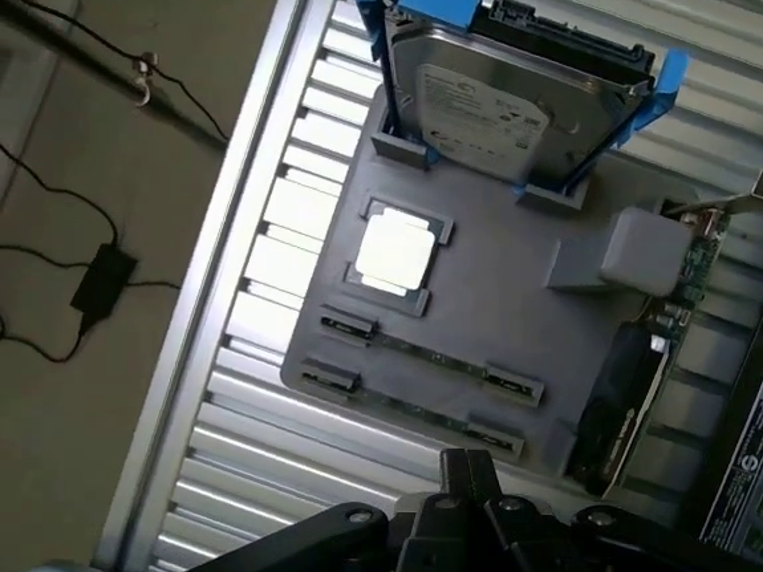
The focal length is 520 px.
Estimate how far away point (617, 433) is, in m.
0.26
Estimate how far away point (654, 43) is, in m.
0.33
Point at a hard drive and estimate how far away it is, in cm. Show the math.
Position in the image: (511, 104)
Opposite edges: (387, 48), (624, 131)
Span in pixels = √((624 − 387)² + (131 − 48)²) = 251 px
True span ≈ 10.0 cm
Distance = focal length × true span ÷ span in pixels = 520 × 10.0 ÷ 251 = 20.7 cm
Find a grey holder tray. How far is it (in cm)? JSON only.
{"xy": [531, 304], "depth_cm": 33.2}
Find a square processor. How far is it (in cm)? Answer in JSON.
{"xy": [396, 251], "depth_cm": 32.0}
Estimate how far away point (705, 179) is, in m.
0.34
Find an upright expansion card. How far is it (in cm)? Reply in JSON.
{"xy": [636, 382], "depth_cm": 26.0}
